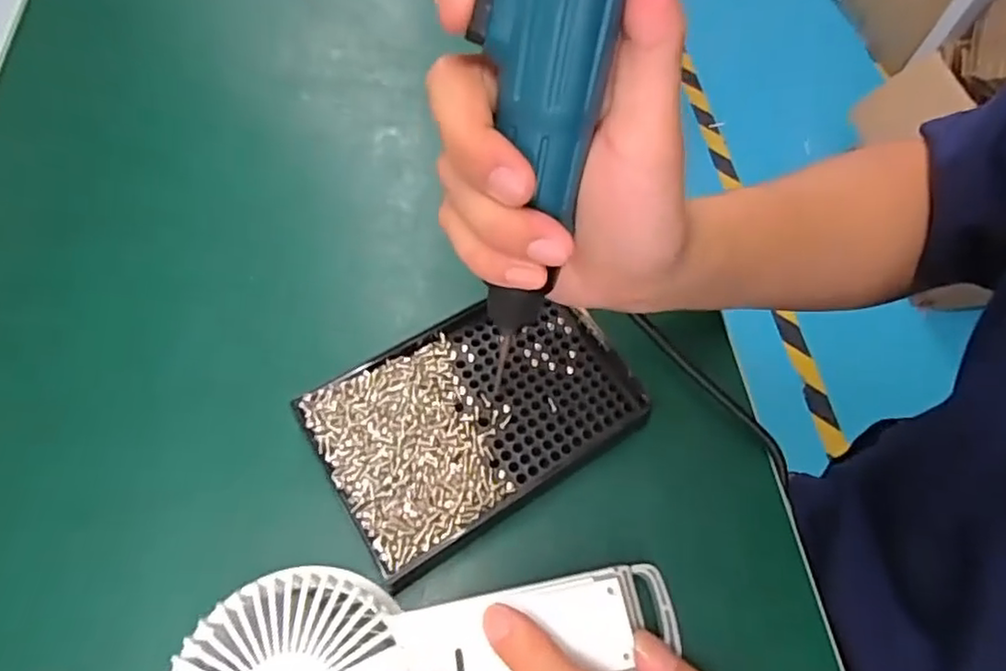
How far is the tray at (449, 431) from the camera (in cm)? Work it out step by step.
Endpoints: (341, 498), (615, 352)
True size ≈ 14.0 cm
Size in the image = √((615 - 341)² + (498 - 352)²) = 310 px
Focal length ≈ 650 px
Distance from the camera = focal length · true size / size in the image = 650 · 14.0 / 310 = 29.4 cm
